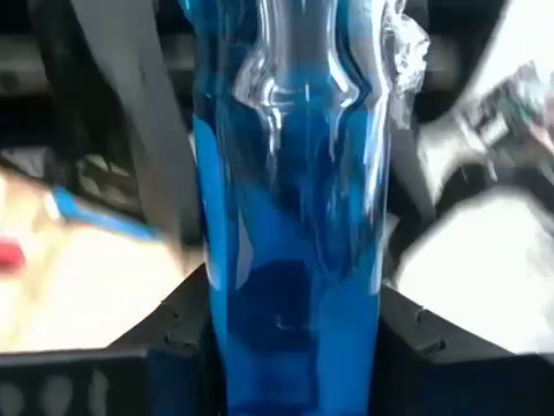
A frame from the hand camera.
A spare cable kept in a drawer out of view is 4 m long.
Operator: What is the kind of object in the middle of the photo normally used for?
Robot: Holding liquid
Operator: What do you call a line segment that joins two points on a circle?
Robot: It is called a chord.
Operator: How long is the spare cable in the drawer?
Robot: 4 m
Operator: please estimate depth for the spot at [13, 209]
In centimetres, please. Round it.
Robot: About 54 centimetres
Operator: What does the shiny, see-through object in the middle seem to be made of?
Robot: Clear plastic
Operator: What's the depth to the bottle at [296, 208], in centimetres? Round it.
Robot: About 6 centimetres
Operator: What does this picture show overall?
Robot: A close view of a shiny, see-through blue bottle held between black gripper parts, with a blurry, cluttered background.
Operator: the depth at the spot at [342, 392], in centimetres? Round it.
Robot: About 7 centimetres
